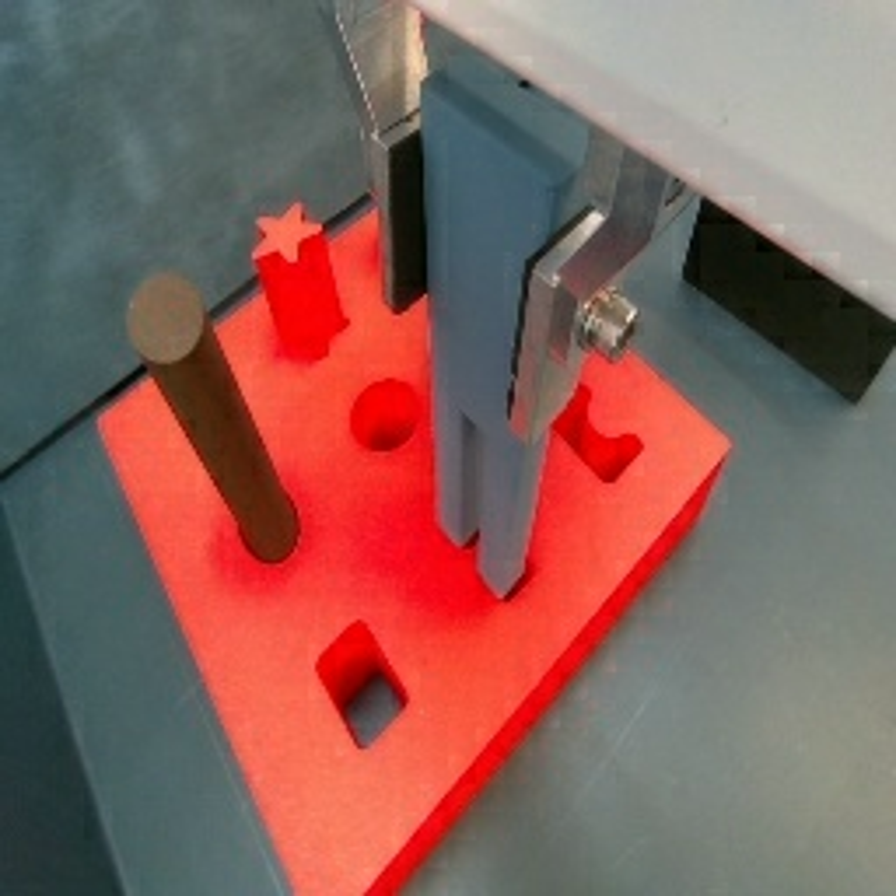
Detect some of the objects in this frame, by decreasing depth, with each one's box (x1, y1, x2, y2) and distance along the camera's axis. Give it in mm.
- red board with holes: [102, 217, 728, 896], 266 mm
- red star-shaped peg: [252, 203, 346, 360], 261 mm
- brown cylindrical rod: [126, 273, 298, 564], 172 mm

